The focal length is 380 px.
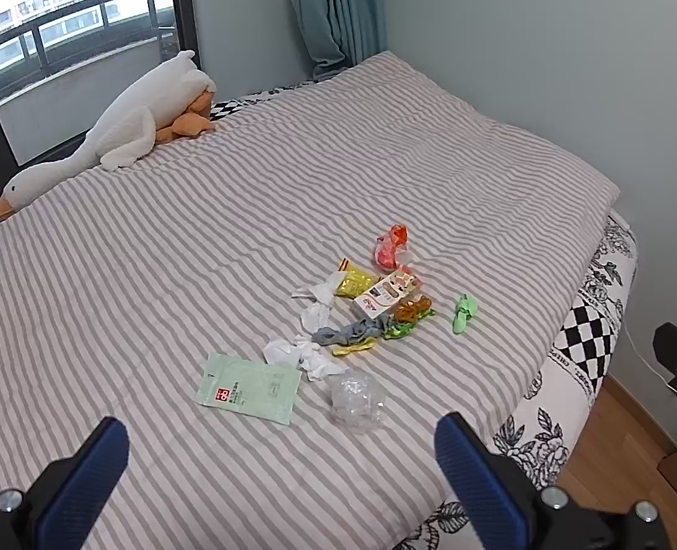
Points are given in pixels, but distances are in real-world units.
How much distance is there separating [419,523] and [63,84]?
4.867ft

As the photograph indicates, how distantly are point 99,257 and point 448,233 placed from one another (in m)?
0.752

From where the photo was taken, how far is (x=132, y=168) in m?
0.876

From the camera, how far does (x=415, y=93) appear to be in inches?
48.12

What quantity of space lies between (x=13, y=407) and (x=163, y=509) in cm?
34.0

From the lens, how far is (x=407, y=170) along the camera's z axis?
0.974 metres

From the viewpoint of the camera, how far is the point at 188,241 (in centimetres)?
74.1

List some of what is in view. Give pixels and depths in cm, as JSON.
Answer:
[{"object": "striped quilt", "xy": [155, 259], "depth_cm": 70.0}, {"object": "trash", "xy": [359, 308], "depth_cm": 62.3}, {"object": "plush goose", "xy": [117, 135], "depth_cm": 87.7}]

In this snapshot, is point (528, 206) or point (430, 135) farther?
point (430, 135)

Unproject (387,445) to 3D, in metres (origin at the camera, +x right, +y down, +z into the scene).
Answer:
(0.071, 0.223, 0.470)

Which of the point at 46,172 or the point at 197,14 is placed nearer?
the point at 46,172

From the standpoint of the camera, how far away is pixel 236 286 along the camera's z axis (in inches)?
26.30

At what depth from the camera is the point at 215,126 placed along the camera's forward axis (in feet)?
3.438

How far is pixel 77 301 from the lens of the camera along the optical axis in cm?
60.4

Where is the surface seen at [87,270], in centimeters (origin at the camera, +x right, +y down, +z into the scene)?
(-50.8, -1.9, 65.5)

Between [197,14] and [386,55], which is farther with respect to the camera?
[386,55]

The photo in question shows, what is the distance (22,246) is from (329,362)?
736mm

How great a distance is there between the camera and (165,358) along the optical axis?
0.551 m
